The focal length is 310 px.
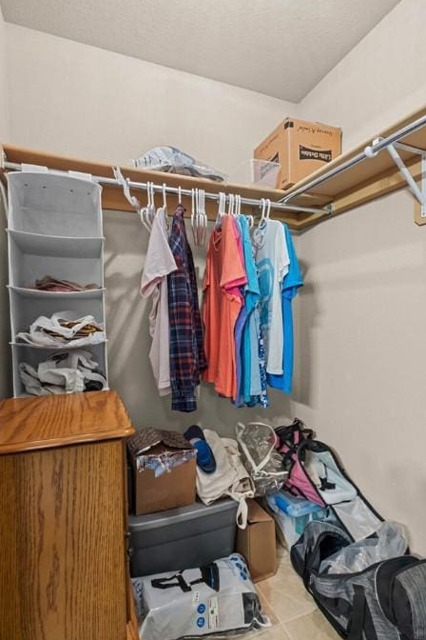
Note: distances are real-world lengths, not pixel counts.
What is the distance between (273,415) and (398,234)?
1.29m

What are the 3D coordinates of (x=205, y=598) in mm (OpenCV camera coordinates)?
(-26, 1003, 1154)

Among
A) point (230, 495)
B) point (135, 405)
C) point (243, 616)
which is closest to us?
point (243, 616)

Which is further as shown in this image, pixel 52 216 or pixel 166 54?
pixel 166 54

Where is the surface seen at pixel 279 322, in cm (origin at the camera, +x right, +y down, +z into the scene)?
(31, 1, 147)

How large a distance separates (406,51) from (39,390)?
6.79 ft

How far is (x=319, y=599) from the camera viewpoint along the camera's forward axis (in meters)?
1.23

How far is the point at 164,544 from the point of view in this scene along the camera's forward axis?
1.30 m

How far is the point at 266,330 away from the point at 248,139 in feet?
4.18

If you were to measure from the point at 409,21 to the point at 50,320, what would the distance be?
1.97 meters

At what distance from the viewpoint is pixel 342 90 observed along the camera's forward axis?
1.66m

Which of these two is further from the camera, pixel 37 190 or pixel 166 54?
pixel 166 54

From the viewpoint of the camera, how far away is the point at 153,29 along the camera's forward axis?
149cm

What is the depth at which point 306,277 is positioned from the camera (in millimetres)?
1912

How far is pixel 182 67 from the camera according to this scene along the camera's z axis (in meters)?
1.73

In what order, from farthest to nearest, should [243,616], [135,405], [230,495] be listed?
[135,405]
[230,495]
[243,616]

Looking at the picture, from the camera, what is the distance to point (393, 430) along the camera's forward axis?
1372mm

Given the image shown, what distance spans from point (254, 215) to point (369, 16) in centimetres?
103

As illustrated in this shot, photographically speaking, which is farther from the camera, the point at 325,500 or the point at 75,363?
the point at 325,500

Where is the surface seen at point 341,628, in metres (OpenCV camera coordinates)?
(0.46, 1.10, 1.14)

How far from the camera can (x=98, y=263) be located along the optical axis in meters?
1.42

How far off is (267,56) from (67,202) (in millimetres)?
1349

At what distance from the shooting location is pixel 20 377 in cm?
118
